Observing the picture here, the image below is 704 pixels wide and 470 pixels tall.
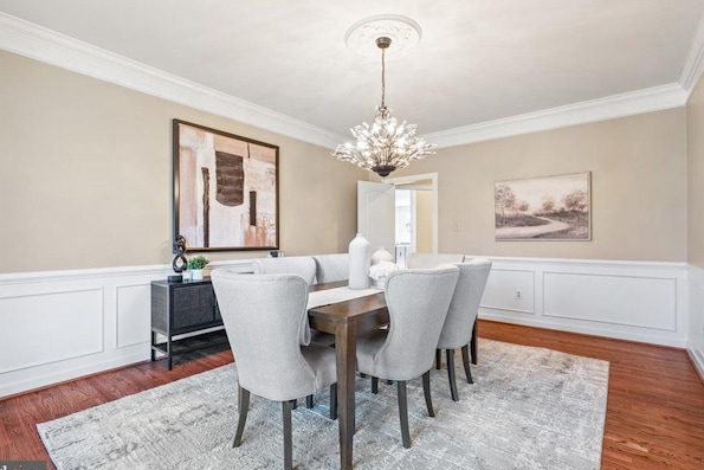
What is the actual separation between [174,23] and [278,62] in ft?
2.72

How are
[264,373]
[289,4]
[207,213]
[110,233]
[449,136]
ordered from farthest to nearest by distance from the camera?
[449,136] > [207,213] > [110,233] > [289,4] > [264,373]

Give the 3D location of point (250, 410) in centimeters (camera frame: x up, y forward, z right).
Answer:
(-113, 226, -66)

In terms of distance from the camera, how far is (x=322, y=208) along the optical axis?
197 inches

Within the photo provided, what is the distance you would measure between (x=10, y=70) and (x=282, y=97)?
7.11ft

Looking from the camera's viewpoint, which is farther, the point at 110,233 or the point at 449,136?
the point at 449,136

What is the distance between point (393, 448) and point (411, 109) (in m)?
3.48

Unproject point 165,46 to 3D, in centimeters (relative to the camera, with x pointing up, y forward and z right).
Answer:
(149, 276, -148)

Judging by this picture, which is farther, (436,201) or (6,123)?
(436,201)

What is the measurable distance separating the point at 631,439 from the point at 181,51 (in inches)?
158

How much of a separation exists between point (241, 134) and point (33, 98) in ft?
5.98

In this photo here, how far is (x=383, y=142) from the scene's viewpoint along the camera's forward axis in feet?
8.69

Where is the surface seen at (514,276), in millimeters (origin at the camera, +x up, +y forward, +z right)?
(-530, 4587, 2071)

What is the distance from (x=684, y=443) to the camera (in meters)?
1.98

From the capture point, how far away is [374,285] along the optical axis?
110 inches

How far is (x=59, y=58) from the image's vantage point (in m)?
2.65

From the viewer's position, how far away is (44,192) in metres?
2.57

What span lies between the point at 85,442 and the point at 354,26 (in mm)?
2996

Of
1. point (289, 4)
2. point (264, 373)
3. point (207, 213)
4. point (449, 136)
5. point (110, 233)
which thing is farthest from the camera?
point (449, 136)

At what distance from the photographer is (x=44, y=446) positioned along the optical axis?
6.02ft

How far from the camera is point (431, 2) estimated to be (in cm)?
225

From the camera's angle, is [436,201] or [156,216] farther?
[436,201]

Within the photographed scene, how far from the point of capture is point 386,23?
2.41 m
